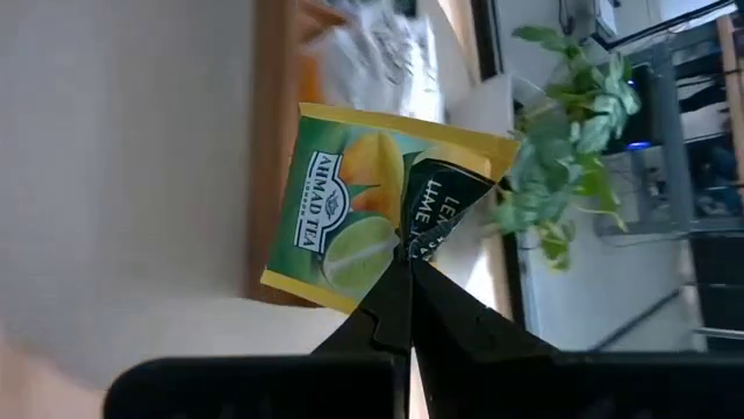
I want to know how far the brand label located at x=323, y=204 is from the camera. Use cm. 12.5 cm
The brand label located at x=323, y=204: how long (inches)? 1.3 in
